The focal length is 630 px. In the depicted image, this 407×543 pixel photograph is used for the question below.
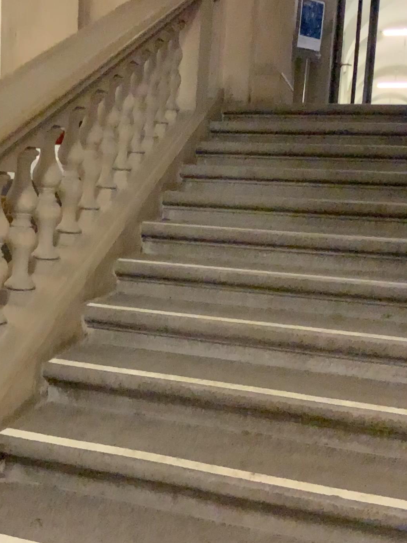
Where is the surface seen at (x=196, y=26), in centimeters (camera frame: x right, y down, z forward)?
(-5, -163, 421)

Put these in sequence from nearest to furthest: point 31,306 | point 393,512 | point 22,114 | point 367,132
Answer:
point 393,512
point 22,114
point 31,306
point 367,132

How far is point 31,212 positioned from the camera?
242cm

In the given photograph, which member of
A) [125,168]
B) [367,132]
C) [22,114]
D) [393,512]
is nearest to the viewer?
[393,512]

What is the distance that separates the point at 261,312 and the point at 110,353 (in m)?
0.63

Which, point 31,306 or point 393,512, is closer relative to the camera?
point 393,512

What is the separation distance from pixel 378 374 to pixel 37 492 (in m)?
1.23

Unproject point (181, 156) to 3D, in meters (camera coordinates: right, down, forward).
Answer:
(-0.14, -0.72, 3.90)

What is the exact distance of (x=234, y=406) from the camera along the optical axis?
215 cm

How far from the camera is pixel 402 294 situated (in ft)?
8.42

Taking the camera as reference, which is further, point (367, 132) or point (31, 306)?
point (367, 132)

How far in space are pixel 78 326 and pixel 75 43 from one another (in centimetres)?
130

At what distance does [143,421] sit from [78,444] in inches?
11.5

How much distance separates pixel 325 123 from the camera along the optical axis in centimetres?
415

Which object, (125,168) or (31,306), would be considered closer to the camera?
(31,306)

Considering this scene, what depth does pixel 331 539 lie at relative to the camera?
176 centimetres

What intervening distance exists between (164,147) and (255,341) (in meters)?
1.67

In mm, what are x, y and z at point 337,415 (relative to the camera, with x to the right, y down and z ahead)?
(432, 464, 2037)

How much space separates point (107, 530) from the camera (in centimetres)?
176

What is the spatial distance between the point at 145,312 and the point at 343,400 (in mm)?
887

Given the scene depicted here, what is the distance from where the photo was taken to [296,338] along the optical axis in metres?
2.42

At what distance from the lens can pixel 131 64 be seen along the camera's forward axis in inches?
125

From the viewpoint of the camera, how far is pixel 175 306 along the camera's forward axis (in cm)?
263
